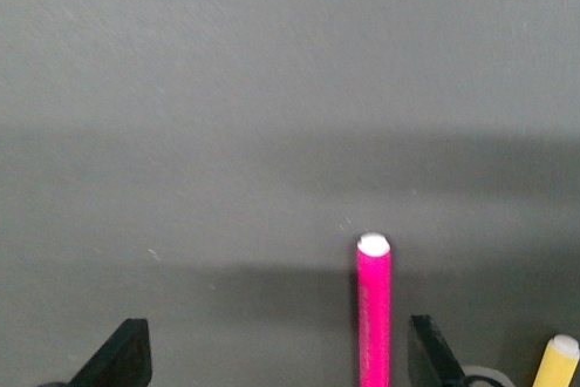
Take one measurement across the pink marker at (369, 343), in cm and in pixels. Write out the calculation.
Actual size ≈ 1.6 cm
Opposite edges: (359, 343), (388, 343)
Size in pixels = 388 - 359 = 29 px
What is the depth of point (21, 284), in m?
0.24
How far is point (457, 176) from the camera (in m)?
0.23
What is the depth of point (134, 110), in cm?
21.9
